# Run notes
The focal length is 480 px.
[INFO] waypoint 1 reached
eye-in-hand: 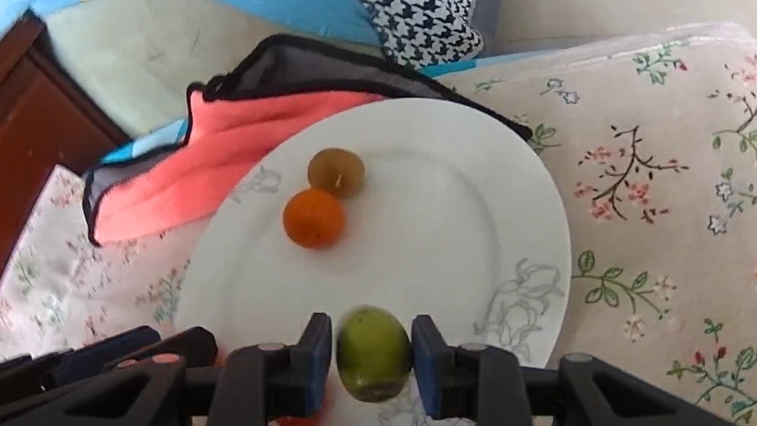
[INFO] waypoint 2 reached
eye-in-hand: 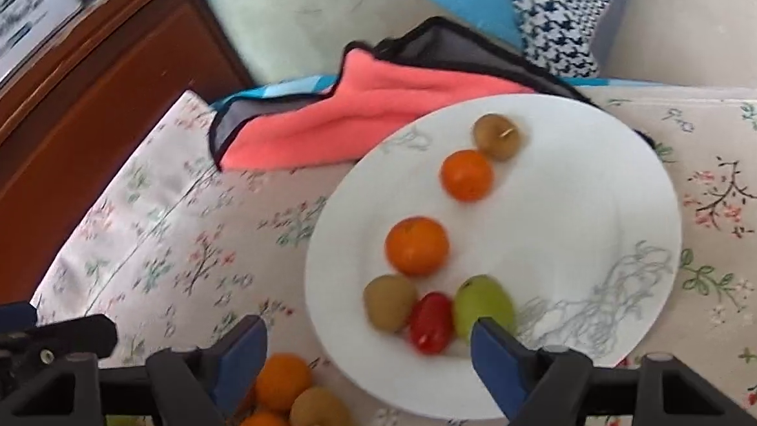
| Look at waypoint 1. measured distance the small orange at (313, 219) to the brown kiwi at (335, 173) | 2.7 centimetres. |
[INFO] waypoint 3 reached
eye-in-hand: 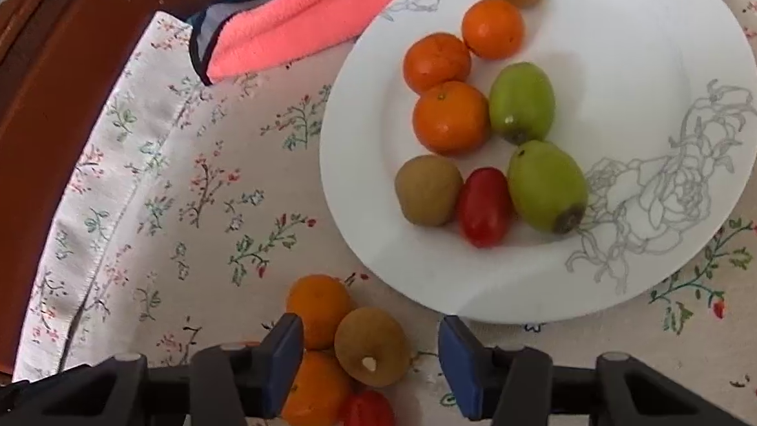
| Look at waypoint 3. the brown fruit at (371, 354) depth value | 16.8 centimetres. |
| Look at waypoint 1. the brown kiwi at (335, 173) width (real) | 3.0 centimetres. |
